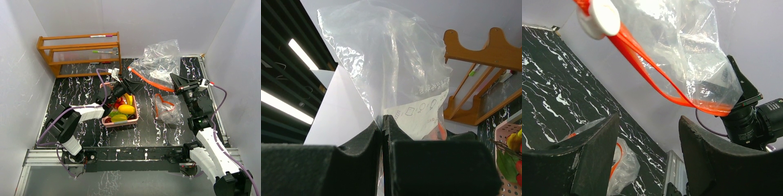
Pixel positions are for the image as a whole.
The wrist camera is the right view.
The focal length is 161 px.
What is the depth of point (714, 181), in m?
0.066
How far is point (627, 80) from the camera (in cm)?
69.9
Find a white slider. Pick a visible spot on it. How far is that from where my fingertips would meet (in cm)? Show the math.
Where the fingertips would meet: pixel (647, 119), depth ≈ 14.9 cm
White slider: pixel (599, 16), depth ≈ 8.6 cm
Ahead = object depth - fingertip depth = 8.6 - 14.9 = -6.3 cm
Right of the fingertips ≈ -2.5 cm
Down from the fingertips ≈ -6.3 cm
Distance = √(ahead² + right² + down²) = √((-6.3)² + (-2.5)² + (-6.3)²) = 9.3 cm
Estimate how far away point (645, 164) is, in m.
0.541
